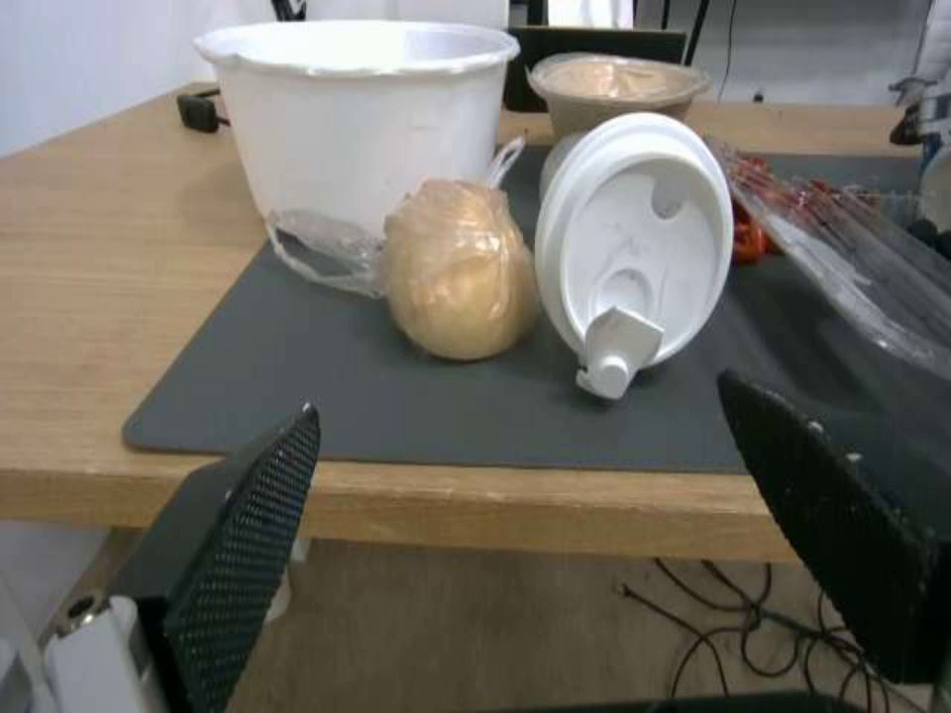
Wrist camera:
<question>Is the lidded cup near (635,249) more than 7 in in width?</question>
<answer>no</answer>
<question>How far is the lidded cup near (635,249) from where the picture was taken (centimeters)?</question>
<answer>roughly 20.9 cm</answer>
